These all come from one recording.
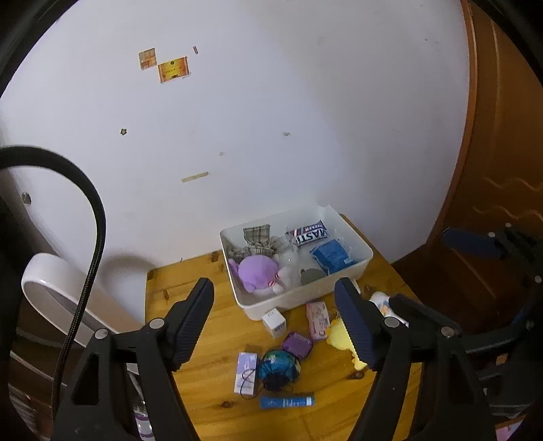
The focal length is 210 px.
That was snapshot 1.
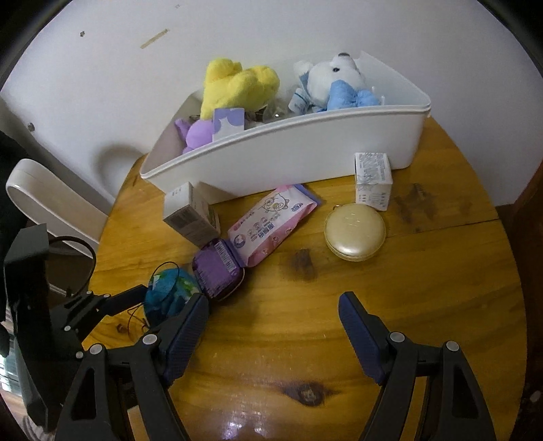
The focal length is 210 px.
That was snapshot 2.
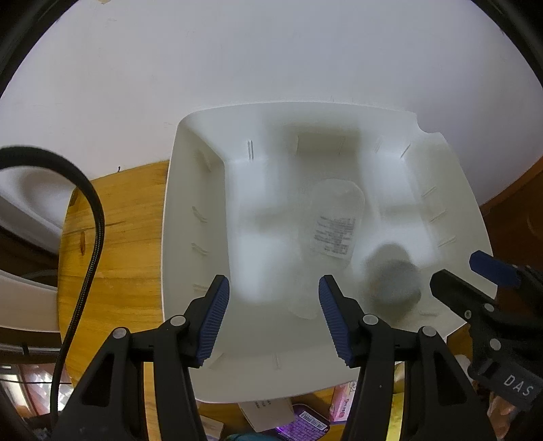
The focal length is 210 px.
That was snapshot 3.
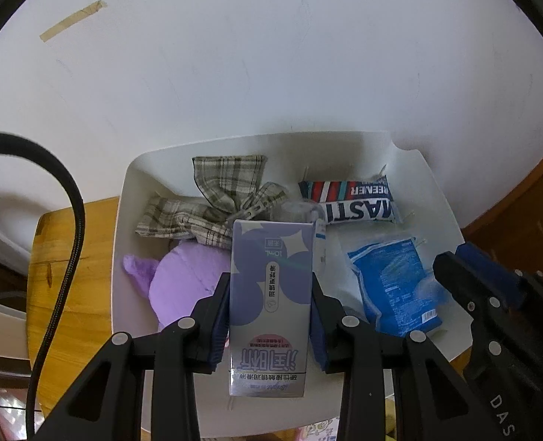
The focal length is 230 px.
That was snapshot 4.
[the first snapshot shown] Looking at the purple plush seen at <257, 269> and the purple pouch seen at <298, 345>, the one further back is the purple plush.
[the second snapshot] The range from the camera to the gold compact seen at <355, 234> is 16.6 cm.
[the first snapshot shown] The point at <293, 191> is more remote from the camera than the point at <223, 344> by 15.7 cm.
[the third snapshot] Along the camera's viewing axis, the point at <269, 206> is 24.4 cm out.
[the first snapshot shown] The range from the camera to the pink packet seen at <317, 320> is 38.9 cm.
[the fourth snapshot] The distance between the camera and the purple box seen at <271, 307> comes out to 9.0 cm.
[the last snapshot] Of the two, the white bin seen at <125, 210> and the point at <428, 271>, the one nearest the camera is the white bin seen at <125, 210>.
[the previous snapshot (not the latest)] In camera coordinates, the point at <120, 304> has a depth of 22.7 cm.
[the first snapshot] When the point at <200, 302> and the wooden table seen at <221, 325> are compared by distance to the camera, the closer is the point at <200, 302>.
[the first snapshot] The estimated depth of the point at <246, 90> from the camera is 36.4 cm.
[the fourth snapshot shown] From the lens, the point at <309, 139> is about 22.6 cm away.
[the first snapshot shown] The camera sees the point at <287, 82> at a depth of 37.5 cm.
